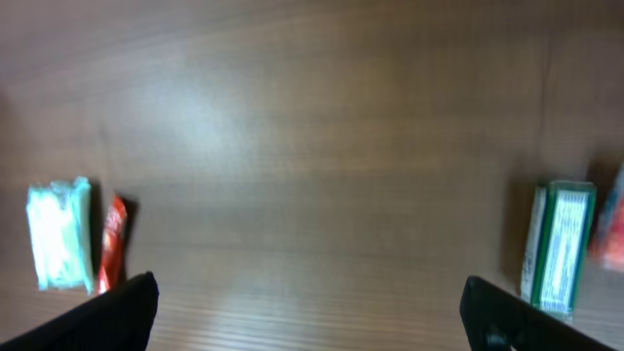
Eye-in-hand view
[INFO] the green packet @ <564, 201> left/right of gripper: right
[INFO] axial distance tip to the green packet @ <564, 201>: 11.7 centimeters
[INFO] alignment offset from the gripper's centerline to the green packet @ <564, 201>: right: 17.4 centimeters; down: 3.5 centimeters
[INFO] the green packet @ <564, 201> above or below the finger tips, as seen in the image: above
